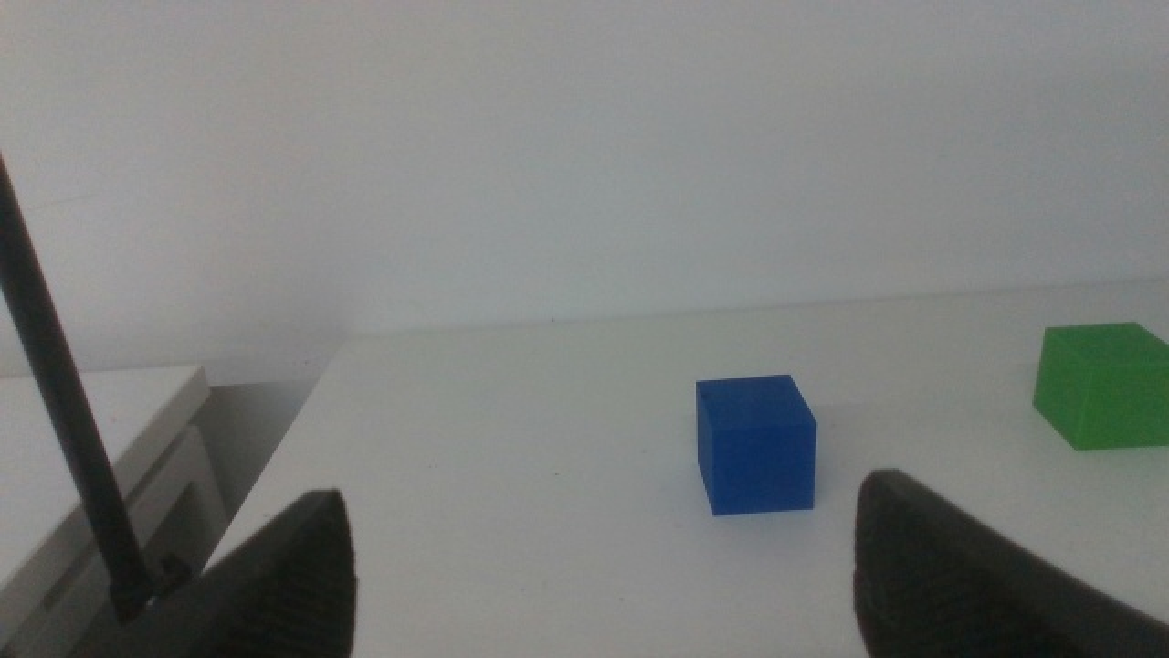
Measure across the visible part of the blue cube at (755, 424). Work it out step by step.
Actual size ~ 7.1 cm
Edges: (752, 377), (761, 510)
Size in the image = sqrt((761 - 752)**2 + (510 - 377)**2) = 133 px
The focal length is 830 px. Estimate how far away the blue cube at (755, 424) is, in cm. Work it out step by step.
Depth = focal length * actual size / size in the image = 830 * 7.1 / 133 = 44.3 cm
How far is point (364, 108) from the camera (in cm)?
59.6
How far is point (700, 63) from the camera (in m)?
0.583
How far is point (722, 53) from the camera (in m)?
0.581
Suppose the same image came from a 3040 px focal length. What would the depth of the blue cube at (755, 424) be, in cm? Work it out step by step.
Depth = focal length * actual size / size in the image = 3040 * 7.1 / 133 = 162.3 cm
